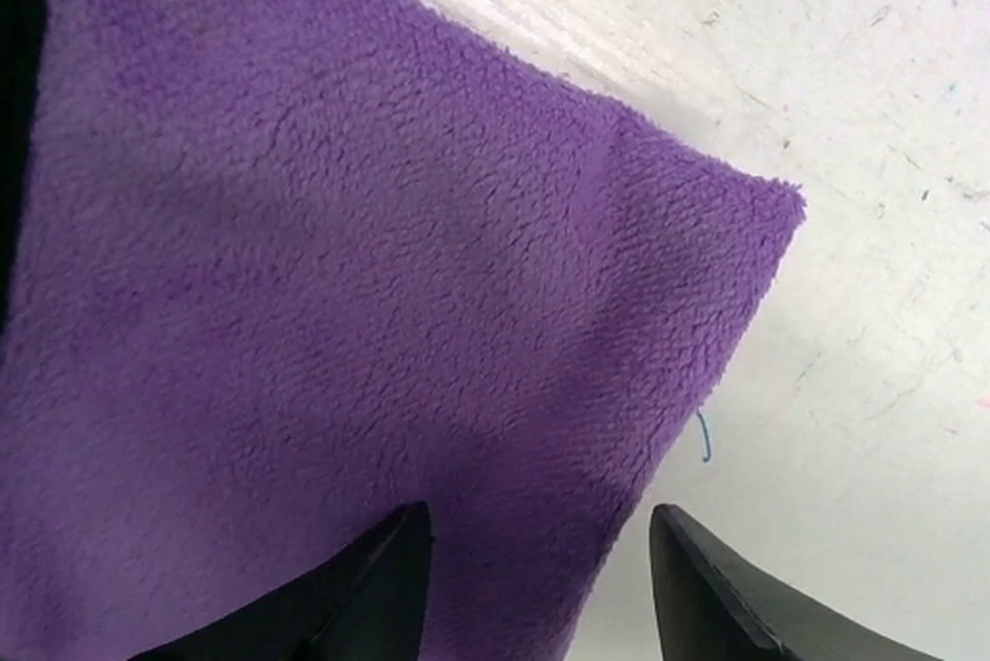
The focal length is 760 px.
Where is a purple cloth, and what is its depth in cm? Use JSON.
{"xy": [349, 269], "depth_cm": 12.4}
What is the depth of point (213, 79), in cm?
10.4
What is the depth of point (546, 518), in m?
0.15
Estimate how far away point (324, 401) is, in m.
0.13
